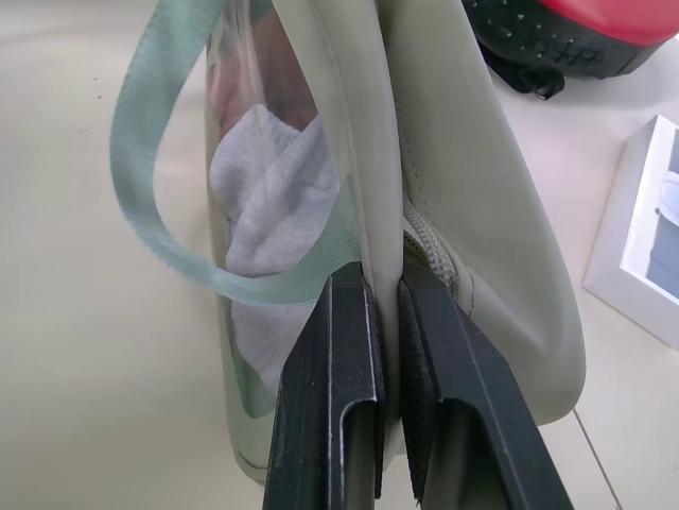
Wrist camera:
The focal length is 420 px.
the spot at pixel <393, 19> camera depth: 4 inches
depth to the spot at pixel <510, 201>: 4 inches
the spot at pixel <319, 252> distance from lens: 4 inches
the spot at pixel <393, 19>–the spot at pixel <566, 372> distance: 4 inches
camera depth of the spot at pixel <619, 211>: 12 inches
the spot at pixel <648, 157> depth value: 13 inches
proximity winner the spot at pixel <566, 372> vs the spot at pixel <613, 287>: The spot at pixel <566, 372>
